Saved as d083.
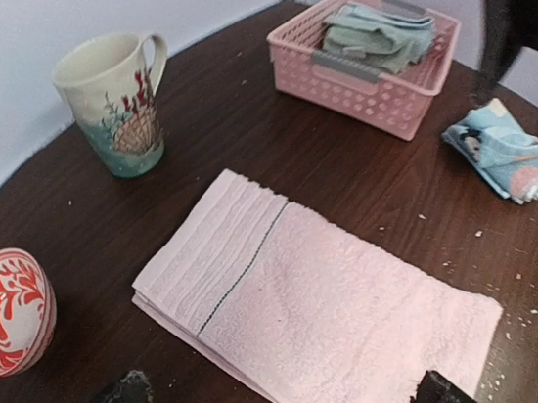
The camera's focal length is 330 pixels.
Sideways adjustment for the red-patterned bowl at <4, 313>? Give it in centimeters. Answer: 26 cm to the left
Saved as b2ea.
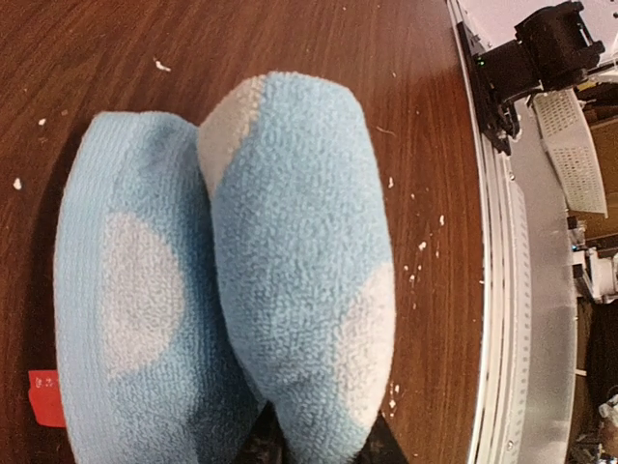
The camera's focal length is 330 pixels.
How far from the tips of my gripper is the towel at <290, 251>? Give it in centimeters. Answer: 6 cm
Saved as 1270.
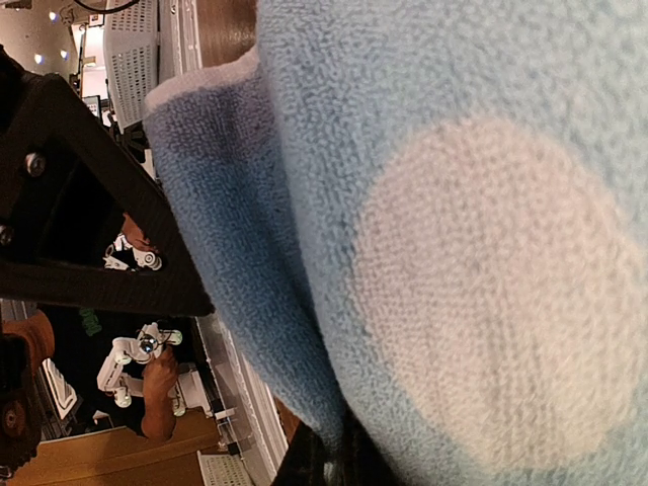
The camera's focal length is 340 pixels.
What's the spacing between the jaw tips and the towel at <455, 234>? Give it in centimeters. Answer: 7 cm
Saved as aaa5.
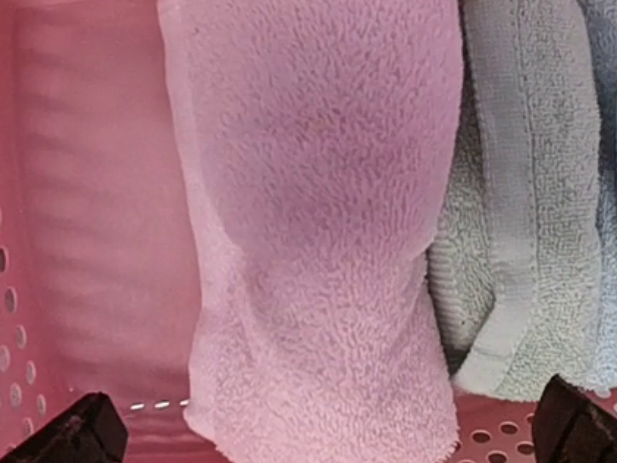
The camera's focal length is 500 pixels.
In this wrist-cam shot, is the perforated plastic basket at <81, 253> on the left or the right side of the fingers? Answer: left
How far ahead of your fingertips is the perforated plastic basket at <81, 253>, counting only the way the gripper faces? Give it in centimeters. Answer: 8 cm
